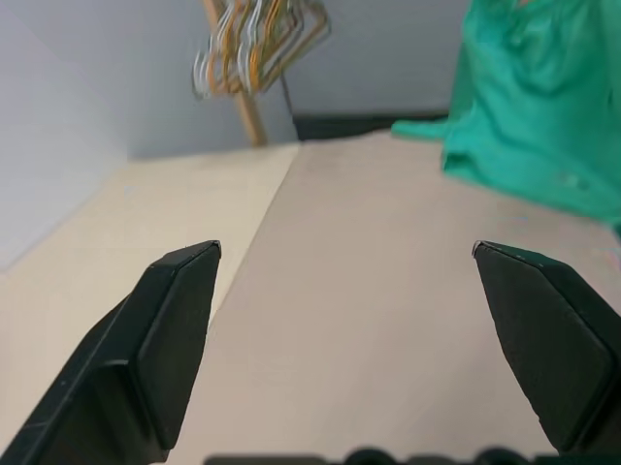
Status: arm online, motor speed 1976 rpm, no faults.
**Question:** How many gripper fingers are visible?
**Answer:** two

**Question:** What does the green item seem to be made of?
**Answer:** fabric

**Question:** Kindly provide the distance between the spot @ (544, 87) and the spot at pixel (474, 150). Give it in inches. Answer in a sentence.
**Answer:** Measured point to point, the spot @ (544, 87) and the spot at pixel (474, 150) are 4.3 in apart.

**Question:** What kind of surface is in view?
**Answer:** a flat, pale beige tabletop

**Question:** Camera-to-spot @ (544, 87) range in inches? Answer in a sentence.
**Answer:** The depth of the spot @ (544, 87) is 18.4 in.

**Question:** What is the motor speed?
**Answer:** 1976 rpm

**Question:** Estimate the true distance between the spot at pixel (262, 52) and the spot at pixel (274, 40). Give it in inches. Answer in a sentence.
**Answer:** In the real scene, the spot at pixel (262, 52) and the spot at pixel (274, 40) are separated by 1.5 in, point to point.

